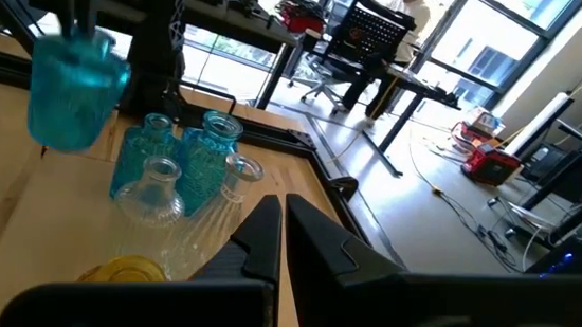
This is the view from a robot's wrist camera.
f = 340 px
In real life, the patterned blue vase at [79, 72] is about 9.2 cm long.
The patterned blue vase at [79, 72] is at a depth of 25.1 cm.
To fit around the patterned blue vase at [79, 72], the fingers should spread 6.5 cm.
